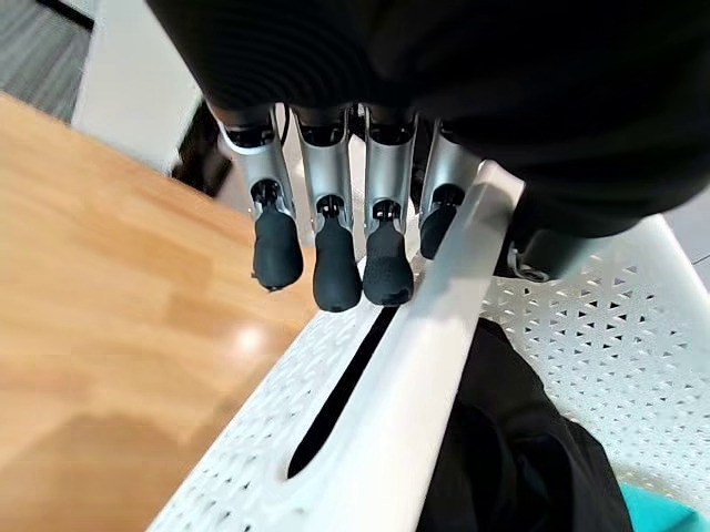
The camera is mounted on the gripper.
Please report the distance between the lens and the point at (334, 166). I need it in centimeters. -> 10.7 centimeters
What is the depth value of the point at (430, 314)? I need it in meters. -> 0.090 meters
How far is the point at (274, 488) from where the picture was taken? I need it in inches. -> 3.3 inches
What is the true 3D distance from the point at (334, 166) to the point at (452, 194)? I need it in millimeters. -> 38 millimeters
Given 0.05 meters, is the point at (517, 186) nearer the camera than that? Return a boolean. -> false
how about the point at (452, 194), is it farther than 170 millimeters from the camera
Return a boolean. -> false
